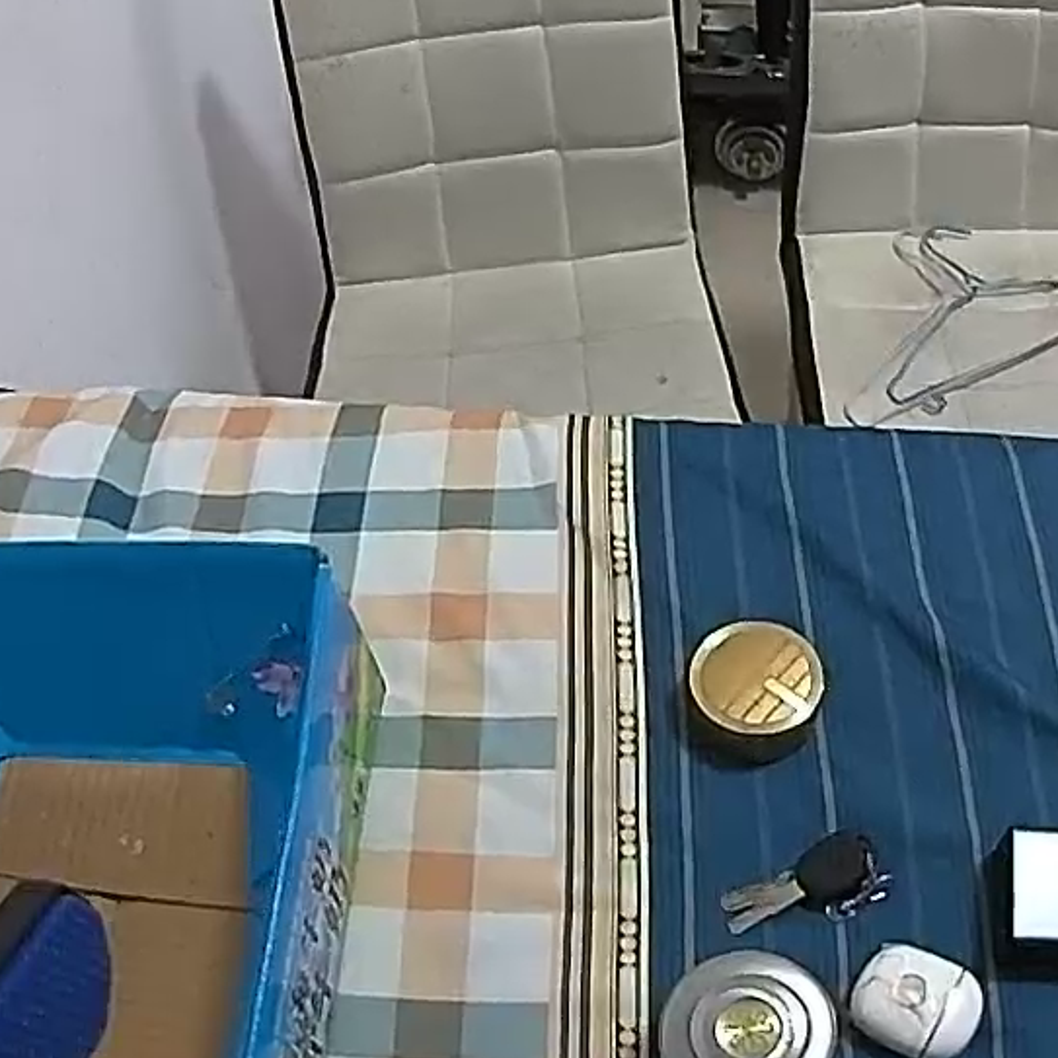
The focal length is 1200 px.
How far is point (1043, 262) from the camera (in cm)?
121.6
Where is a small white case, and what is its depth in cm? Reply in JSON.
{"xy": [914, 1004], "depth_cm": 46.1}
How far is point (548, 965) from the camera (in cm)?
49.9
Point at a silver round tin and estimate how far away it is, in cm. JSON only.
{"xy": [749, 1027], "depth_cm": 43.6}
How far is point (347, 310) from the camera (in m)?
1.22
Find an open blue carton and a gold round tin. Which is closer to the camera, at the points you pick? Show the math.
Open blue carton: at (156, 1012), depth ≈ 48.2 cm
Gold round tin: at (753, 692), depth ≈ 55.4 cm
Depths: 48.2 < 55.4
Closer: open blue carton
